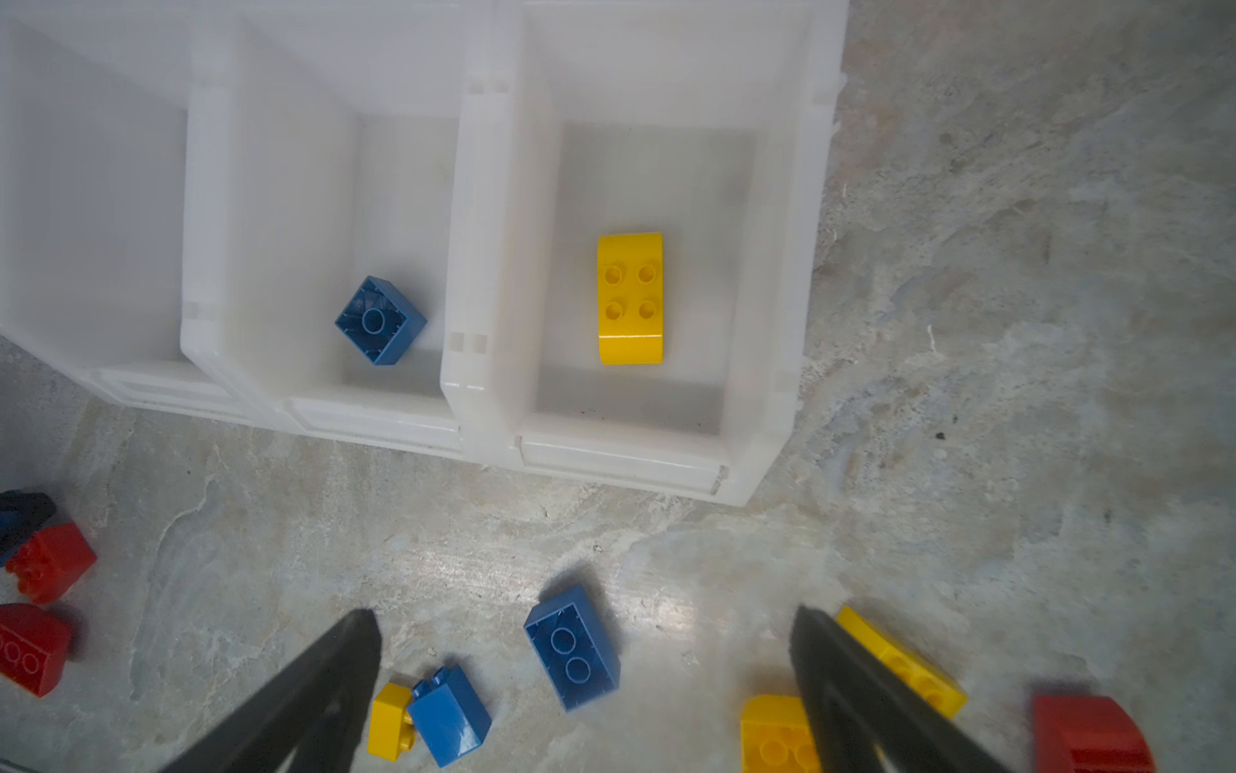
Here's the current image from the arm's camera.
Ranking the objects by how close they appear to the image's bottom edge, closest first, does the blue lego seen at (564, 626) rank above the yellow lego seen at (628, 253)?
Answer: Yes.
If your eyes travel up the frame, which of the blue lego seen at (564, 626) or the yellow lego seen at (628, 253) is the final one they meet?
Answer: The yellow lego.
